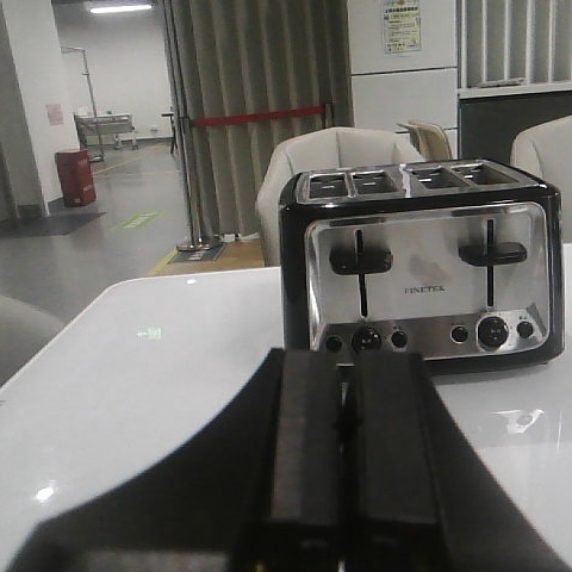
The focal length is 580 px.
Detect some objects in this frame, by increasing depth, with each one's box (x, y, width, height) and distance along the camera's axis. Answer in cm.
1. silver black toaster: [280, 160, 284, 212], 51.4 cm
2. beige chair: [256, 128, 167, 138], 159.1 cm

